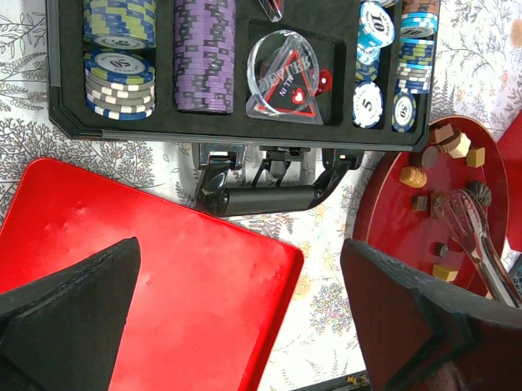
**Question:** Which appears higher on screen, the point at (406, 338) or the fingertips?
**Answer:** the fingertips

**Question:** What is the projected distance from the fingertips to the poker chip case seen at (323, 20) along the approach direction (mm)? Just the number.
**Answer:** 202

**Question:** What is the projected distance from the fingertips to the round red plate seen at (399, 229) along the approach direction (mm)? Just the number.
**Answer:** 173

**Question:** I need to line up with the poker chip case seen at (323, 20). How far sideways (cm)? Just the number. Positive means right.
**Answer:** 6.2

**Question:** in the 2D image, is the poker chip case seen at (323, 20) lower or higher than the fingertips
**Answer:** higher

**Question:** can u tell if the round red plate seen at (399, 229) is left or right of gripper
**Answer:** right

